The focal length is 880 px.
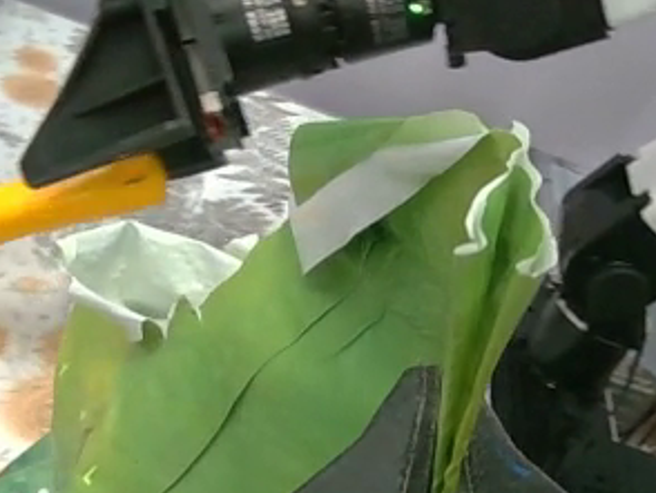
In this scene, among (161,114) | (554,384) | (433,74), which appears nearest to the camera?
(161,114)

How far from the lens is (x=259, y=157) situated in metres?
0.669

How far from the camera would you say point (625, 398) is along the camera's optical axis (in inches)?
23.02

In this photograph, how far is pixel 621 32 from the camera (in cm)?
74.1

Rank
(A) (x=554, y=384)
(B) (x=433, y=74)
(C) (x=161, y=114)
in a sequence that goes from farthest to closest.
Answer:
(B) (x=433, y=74)
(A) (x=554, y=384)
(C) (x=161, y=114)

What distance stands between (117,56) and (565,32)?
0.655 feet

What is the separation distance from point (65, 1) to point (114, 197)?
0.408 meters

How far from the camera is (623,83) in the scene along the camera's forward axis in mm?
767

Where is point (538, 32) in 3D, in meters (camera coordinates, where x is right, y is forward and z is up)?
(0.096, 0.391, 0.097)

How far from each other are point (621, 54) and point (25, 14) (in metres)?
0.489

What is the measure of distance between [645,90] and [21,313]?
1.834 ft

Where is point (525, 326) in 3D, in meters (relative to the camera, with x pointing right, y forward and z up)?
(0.136, 0.587, -0.055)

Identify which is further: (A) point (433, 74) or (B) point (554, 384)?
(A) point (433, 74)

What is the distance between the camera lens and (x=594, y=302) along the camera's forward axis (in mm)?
498

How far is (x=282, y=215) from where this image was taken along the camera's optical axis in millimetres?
621

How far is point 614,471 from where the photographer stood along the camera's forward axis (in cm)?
52.5

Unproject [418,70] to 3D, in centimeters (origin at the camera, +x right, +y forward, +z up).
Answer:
(8.1, 77.3, 15.4)

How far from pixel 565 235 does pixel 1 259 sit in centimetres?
32.3

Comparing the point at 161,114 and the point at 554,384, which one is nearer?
the point at 161,114

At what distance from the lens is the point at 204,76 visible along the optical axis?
383mm

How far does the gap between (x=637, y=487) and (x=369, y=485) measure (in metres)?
0.487

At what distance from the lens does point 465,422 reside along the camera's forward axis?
0.345 ft
